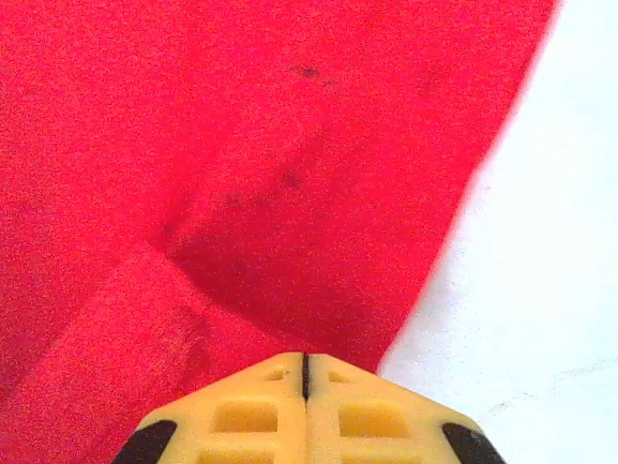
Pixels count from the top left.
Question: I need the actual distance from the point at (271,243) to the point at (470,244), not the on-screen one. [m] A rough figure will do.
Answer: 0.08 m

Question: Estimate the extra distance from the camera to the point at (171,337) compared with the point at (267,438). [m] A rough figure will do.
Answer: 0.12 m

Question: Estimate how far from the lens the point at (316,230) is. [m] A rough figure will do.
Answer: 0.17 m

